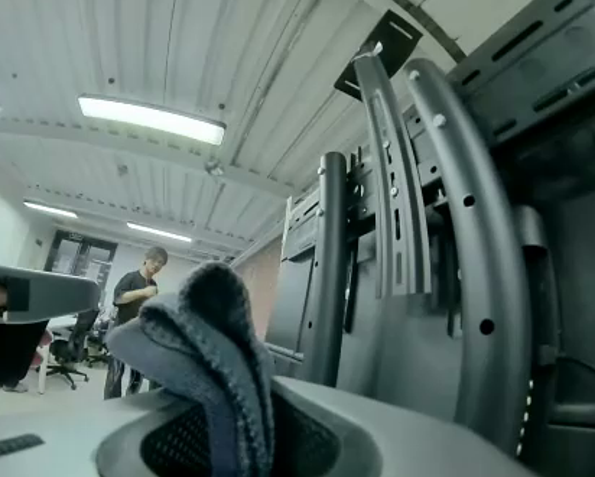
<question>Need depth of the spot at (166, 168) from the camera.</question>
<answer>247 centimeters</answer>
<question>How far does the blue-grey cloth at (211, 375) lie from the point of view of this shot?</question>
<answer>6 centimeters</answer>
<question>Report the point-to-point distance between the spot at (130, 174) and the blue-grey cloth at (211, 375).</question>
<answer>352 centimeters</answer>
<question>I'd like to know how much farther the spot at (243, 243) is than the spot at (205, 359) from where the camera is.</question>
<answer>444 centimeters</answer>
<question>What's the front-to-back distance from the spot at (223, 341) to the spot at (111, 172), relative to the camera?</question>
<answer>237 centimeters</answer>
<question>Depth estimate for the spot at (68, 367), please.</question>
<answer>147 centimeters</answer>
